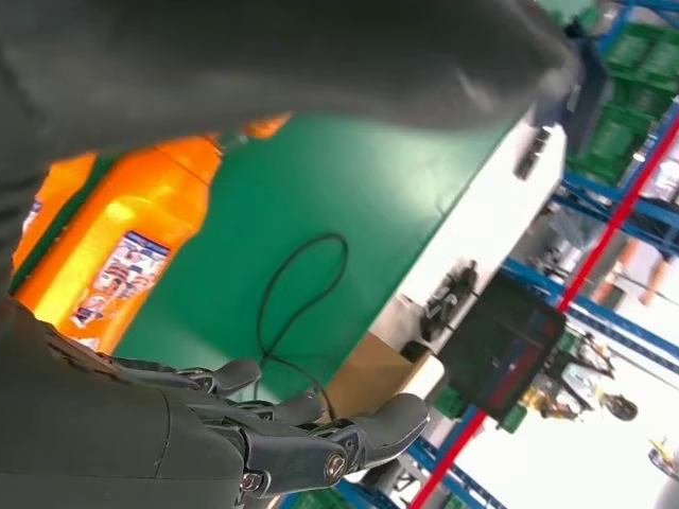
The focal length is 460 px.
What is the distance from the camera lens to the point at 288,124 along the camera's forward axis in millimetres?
440

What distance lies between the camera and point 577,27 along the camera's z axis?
0.79 m

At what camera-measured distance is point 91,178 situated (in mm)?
310

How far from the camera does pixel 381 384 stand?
0.67m

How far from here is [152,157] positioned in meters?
0.32

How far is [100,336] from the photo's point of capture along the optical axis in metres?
0.33
